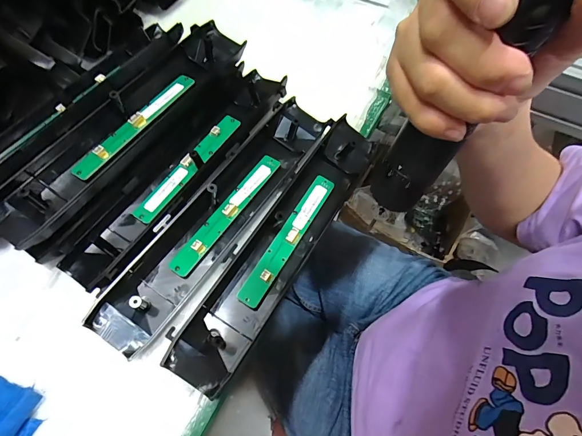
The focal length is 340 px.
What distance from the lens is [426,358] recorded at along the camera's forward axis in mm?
327

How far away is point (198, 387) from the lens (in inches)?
9.82

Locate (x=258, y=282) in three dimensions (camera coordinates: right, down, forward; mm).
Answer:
(-27, 53, 281)

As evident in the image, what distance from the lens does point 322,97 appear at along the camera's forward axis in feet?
1.963

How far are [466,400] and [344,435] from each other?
0.195 m

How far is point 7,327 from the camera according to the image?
26.9 cm

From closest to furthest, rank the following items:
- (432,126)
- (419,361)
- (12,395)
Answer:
(432,126) → (12,395) → (419,361)

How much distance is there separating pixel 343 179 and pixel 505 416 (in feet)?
0.723

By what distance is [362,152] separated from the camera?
13.83 inches

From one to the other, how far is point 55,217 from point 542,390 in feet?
1.171

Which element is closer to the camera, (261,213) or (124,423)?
(124,423)

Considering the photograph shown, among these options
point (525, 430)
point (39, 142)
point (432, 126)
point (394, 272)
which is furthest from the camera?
point (394, 272)

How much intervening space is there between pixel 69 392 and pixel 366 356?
283 mm

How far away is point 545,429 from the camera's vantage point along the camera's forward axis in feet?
0.611

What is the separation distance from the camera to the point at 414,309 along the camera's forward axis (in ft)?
1.319

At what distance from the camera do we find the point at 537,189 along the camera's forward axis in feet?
1.036

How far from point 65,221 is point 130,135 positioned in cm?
9.0

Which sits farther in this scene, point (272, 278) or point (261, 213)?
point (261, 213)

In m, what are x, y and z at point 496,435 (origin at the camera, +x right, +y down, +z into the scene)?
(0.124, 0.132, 0.206)

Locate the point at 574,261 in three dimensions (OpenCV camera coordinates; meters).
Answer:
(0.193, 0.029, 0.231)

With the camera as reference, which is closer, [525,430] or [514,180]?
[525,430]

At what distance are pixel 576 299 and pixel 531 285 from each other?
3.8 cm

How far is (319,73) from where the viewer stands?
563mm
